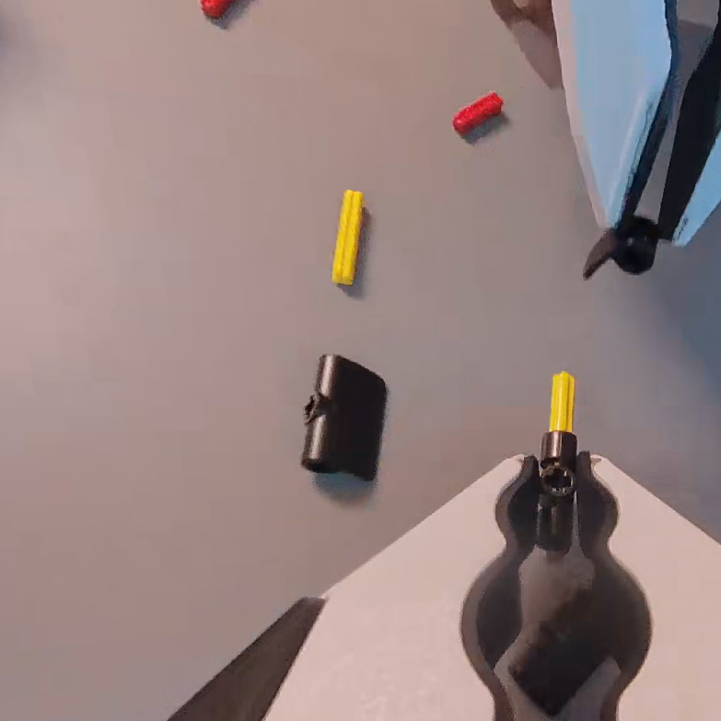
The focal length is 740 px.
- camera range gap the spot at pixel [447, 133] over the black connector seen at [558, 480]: 63 millimetres
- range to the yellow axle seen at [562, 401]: 151 millimetres
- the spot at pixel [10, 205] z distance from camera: 184 millimetres
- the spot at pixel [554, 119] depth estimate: 215 millimetres
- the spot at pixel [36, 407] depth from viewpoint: 164 millimetres
